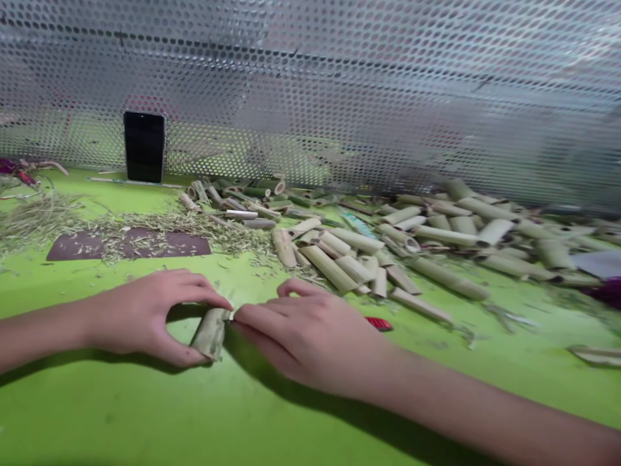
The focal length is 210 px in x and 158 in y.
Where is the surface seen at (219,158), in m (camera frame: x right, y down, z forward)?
(-0.169, -0.213, 0.414)

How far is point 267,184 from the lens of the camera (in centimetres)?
45.3

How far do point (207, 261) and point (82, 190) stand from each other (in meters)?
0.310

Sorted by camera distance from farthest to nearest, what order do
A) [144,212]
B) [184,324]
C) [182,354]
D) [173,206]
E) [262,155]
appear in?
[262,155] → [173,206] → [144,212] → [184,324] → [182,354]

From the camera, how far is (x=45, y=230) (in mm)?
154

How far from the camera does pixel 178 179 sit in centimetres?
38.8

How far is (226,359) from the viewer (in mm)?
189

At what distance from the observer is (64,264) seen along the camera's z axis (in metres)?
0.147

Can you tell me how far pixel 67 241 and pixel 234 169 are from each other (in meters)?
0.383

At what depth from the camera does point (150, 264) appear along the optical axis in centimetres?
21.4

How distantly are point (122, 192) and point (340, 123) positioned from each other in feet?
1.395

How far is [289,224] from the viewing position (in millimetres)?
426

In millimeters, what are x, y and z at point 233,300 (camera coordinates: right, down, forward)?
(-80, 107, 241)

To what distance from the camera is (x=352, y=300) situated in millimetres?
332

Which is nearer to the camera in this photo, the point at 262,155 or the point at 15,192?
the point at 15,192

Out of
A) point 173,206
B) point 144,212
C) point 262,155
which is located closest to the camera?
point 144,212

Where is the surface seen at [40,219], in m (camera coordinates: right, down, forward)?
(-0.358, -0.026, 0.157)

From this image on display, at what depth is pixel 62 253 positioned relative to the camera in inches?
6.03

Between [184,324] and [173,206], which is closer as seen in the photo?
[184,324]

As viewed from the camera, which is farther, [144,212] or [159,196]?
[159,196]

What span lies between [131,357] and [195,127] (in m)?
0.463

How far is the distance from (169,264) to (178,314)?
0.084 meters

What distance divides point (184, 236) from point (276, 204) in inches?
8.17
